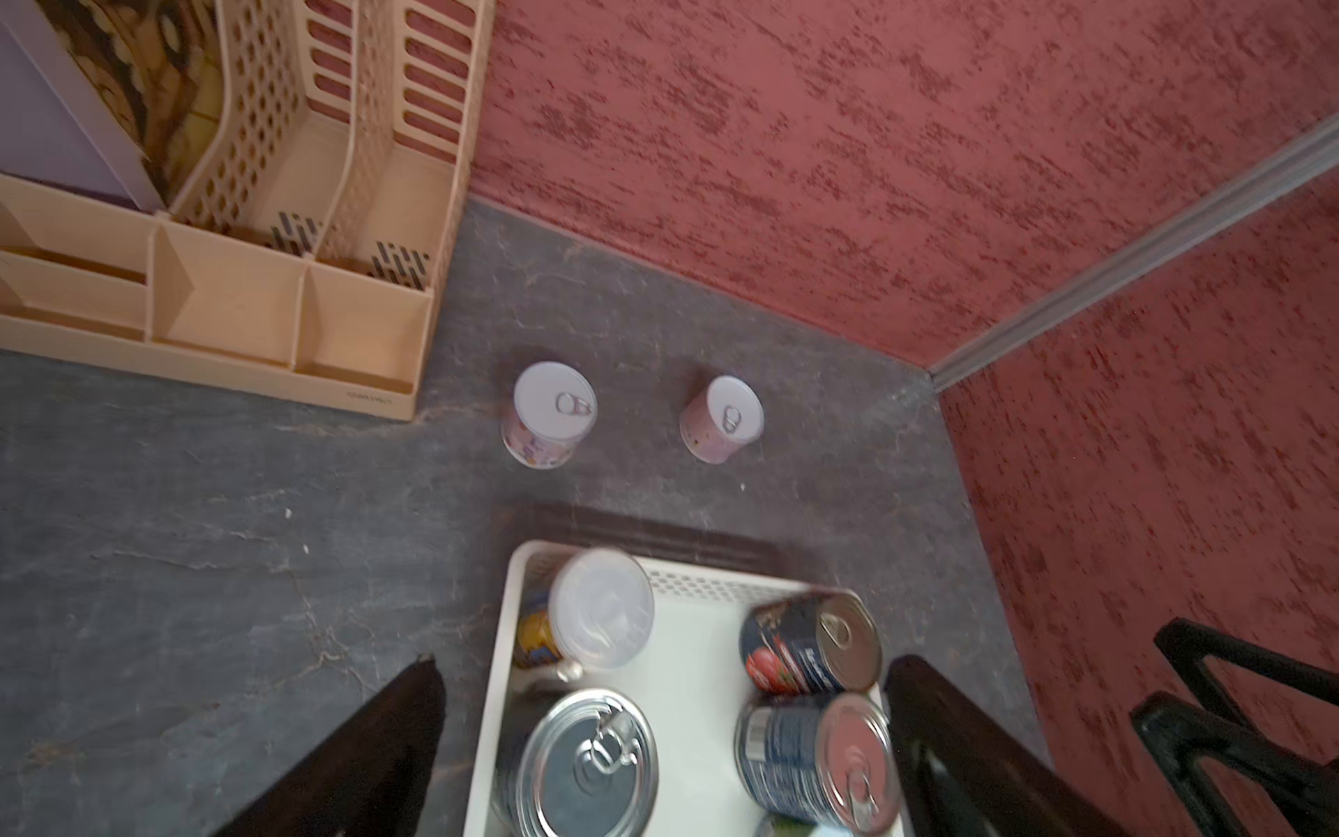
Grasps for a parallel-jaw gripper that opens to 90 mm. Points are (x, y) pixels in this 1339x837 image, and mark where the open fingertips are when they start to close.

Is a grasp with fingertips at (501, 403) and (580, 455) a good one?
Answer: Yes

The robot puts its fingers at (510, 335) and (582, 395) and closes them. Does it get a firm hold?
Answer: No

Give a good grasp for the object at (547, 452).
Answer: [[504, 391], [589, 442]]

